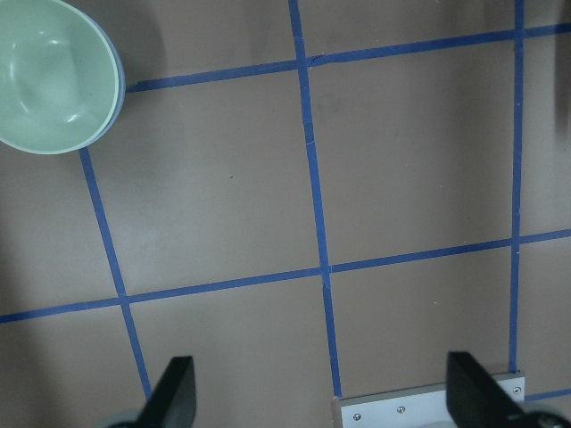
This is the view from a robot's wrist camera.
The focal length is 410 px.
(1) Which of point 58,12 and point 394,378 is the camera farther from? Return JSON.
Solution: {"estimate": "point 394,378"}
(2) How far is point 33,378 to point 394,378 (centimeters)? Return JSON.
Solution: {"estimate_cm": 46.4}
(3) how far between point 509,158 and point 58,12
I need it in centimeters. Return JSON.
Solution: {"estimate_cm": 49.0}
